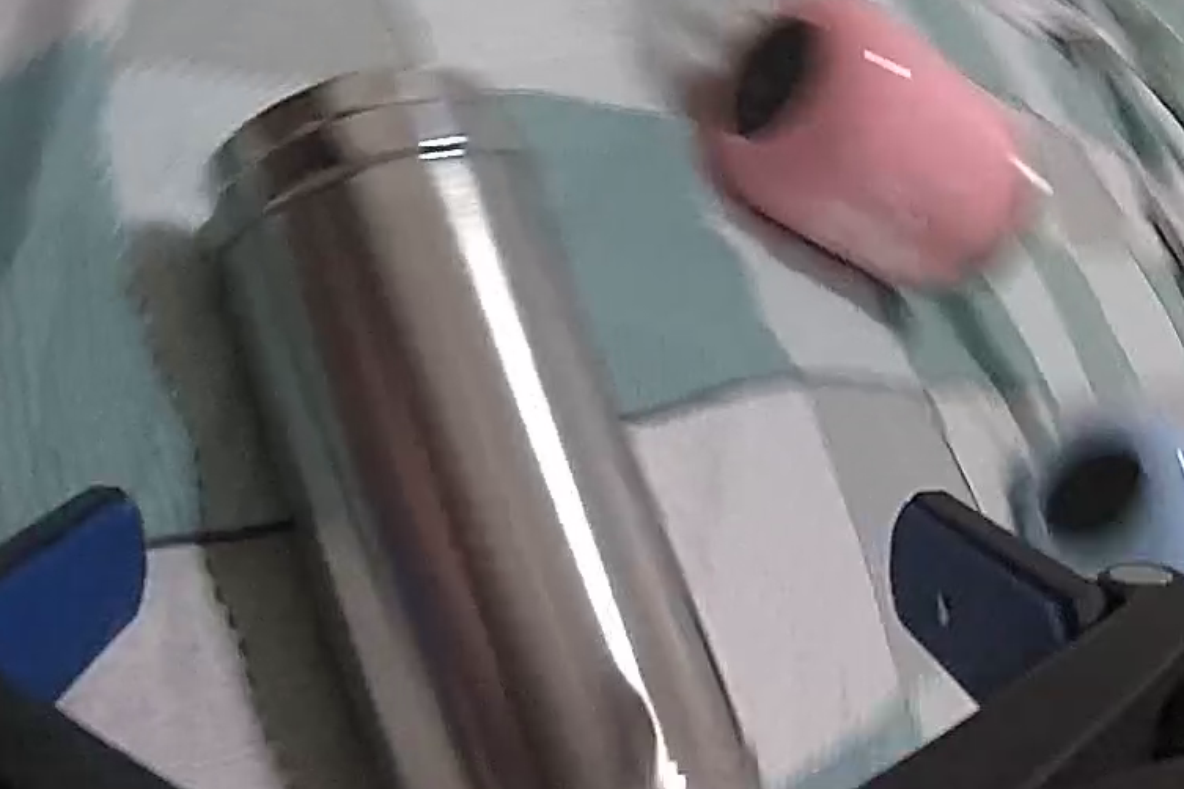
Q1. Does the steel cup near column 455, row 440 fall short of being as far from the camera as the pink cup near column 864, row 161?
A1. yes

Q2. With x counting up from the image's left edge, would assigning the steel cup near column 455, row 440's x to the pink cup near column 864, row 161 by mistake give an x that is too small or too large?
A2. too small

Q3. Rotate the picture 270 degrees clockwise. Does the pink cup near column 864, row 161 end up below or above the steel cup near column 455, row 440?
A3. above

Q4. If they were exactly equal in size, which would fill more of the frame: the steel cup near column 455, row 440 or the pink cup near column 864, row 161?
A4. the steel cup

